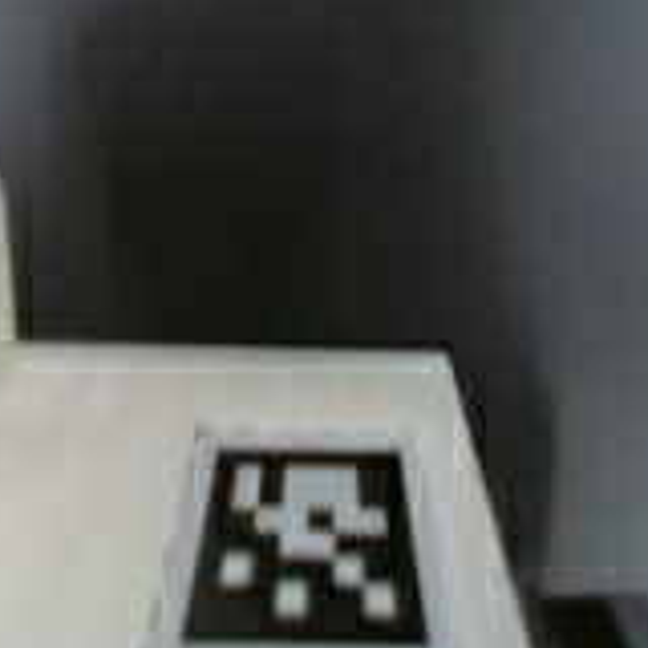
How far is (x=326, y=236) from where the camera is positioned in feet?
0.27

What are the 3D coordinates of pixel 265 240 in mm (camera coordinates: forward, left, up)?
(84, 8, 6)

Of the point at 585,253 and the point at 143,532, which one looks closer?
the point at 143,532

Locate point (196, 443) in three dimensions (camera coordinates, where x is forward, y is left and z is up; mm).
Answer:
(67, 13, -7)

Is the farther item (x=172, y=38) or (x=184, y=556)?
(x=172, y=38)

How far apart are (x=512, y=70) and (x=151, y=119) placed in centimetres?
4.6

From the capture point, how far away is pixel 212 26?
0.08 meters

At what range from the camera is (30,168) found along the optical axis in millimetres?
82

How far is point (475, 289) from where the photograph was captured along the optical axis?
8.5cm

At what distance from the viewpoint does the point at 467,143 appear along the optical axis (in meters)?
0.08

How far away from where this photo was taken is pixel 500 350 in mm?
87

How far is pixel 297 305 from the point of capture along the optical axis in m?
0.09

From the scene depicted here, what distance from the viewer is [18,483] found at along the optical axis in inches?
2.43

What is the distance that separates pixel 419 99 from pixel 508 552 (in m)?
0.04

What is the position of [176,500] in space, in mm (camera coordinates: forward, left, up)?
(61, 14, -9)

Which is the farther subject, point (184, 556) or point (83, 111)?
point (83, 111)

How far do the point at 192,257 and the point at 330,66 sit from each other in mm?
23

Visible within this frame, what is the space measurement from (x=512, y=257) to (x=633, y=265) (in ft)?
0.05

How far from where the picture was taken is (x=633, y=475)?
0.09 metres
